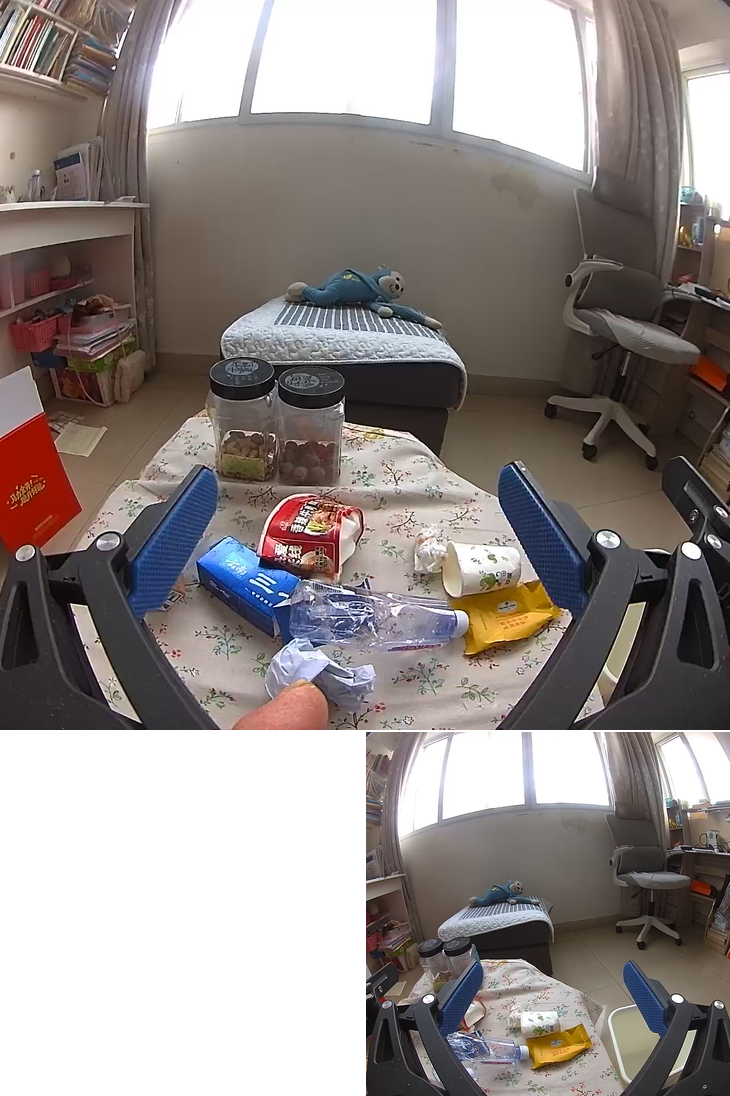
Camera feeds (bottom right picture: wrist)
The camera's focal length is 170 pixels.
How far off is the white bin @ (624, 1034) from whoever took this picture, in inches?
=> ~13.4 in.
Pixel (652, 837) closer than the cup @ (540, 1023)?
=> Nope.
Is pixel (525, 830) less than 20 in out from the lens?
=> Nope.
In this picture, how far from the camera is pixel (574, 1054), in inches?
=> ~9.6 in.
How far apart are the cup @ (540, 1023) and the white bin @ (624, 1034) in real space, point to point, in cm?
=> ~24.0 cm.
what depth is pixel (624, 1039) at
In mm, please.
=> ~337 mm.
